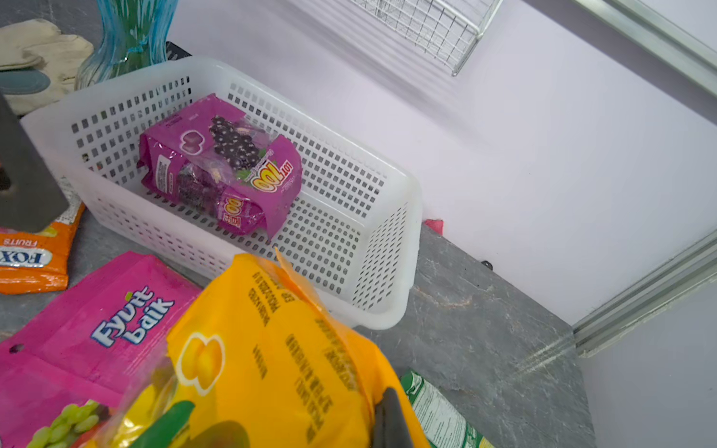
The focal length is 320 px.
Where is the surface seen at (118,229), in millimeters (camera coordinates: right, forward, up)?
(-238, 326, -5)

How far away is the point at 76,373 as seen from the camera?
24.5cm

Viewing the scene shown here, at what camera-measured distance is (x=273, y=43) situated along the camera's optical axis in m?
0.55

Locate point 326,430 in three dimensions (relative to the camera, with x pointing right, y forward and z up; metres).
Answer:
(-0.007, 0.071, -0.042)

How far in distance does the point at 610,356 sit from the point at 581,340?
4.9cm

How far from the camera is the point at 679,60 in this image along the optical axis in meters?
0.37

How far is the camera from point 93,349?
10.26 inches

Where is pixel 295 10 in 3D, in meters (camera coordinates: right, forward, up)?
(-0.099, 0.518, 0.316)

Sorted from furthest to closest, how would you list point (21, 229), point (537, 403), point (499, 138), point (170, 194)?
point (499, 138) > point (537, 403) > point (170, 194) > point (21, 229)

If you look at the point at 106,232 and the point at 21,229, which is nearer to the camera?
the point at 21,229

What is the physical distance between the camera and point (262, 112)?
462 mm

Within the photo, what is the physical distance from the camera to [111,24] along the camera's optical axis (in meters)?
0.35

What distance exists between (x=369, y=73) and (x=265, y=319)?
49.4cm

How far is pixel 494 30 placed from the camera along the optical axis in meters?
0.44

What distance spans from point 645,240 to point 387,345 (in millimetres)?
450

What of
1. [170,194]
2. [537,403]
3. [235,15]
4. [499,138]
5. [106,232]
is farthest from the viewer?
[235,15]

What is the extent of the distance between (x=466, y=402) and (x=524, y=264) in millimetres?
291

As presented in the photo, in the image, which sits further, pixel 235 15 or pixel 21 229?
pixel 235 15

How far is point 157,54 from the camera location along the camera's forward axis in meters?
0.39

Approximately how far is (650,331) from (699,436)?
5.97 inches

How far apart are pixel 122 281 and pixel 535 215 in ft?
1.88

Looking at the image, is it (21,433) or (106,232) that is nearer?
(21,433)

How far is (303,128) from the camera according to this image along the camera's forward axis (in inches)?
18.28
